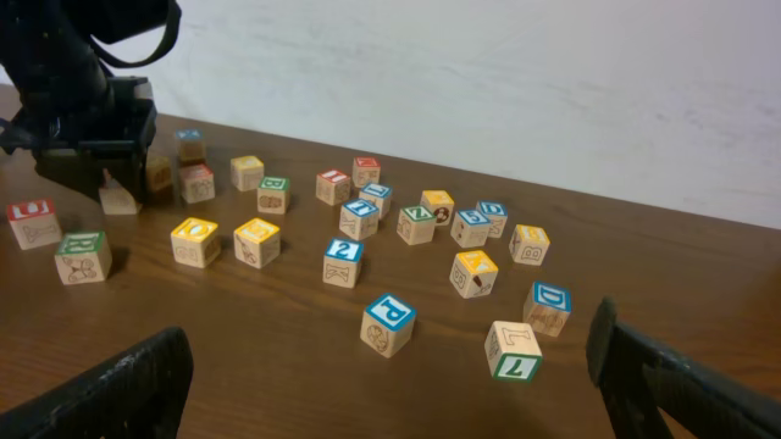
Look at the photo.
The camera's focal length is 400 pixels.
Am I, at my fingertips, closer than 550mm to the yellow block at <256, 231>? yes
fingertips to the cube at <33, 221>, forward component along the tool axis only? 227mm
In this wrist-cam shot, is the cube at <33, 221> on the left or the right side of the fingers? left
